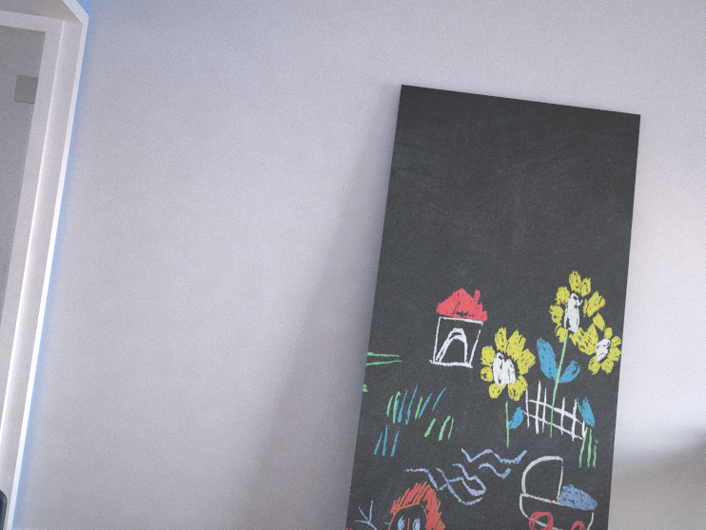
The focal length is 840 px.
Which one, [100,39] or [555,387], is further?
[100,39]

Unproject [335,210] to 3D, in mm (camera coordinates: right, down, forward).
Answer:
(-71, -216, 3371)

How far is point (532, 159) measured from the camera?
3335 mm

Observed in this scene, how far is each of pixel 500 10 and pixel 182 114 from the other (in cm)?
135

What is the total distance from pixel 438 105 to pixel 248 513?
177 centimetres

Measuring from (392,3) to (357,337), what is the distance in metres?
1.36

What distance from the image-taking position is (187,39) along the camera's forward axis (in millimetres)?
3428

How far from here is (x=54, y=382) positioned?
10.8 ft

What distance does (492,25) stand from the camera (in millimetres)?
3439

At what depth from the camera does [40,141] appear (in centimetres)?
327

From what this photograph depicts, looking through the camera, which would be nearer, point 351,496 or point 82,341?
point 351,496

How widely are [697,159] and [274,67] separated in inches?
68.3

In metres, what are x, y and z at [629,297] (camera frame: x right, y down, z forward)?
(1.09, 0.13, 3.35)

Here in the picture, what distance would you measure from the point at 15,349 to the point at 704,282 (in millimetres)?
2708

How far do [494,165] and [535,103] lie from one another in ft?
1.01

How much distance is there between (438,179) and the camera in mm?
3315

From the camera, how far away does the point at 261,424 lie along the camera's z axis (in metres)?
3.30

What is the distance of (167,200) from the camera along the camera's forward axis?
3.37 meters

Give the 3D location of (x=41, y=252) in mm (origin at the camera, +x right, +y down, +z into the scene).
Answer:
(-1209, -48, 3257)

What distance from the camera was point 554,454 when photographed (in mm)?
3128

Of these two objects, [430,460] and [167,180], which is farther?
[167,180]
